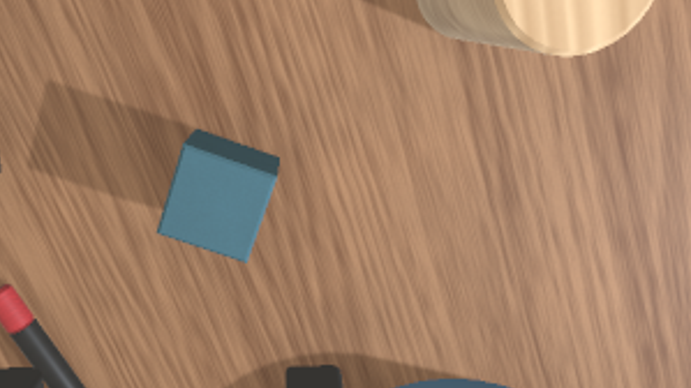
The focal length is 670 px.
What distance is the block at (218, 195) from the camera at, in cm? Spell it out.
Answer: Sixteen centimetres
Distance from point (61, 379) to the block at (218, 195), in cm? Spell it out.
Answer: Eight centimetres
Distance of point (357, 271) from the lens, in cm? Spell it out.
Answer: Nineteen centimetres
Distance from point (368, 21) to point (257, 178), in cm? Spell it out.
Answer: Five centimetres
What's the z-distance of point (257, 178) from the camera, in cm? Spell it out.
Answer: Sixteen centimetres
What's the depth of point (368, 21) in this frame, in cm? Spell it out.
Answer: Seventeen centimetres
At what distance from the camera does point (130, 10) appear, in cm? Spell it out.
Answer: Seventeen centimetres
